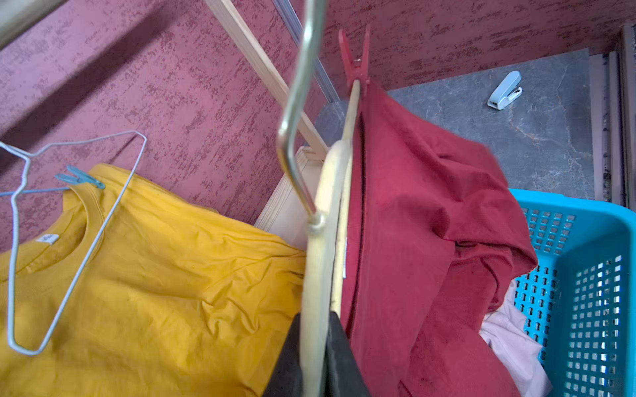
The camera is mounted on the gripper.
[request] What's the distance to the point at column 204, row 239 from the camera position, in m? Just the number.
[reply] 0.473
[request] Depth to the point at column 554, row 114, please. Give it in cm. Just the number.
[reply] 43.2
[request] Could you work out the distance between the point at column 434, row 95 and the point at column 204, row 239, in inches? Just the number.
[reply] 26.8
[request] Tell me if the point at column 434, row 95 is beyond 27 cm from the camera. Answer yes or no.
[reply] yes
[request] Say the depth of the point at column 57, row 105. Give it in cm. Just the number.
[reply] 38.6
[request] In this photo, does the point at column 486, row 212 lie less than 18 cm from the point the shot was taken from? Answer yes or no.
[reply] no
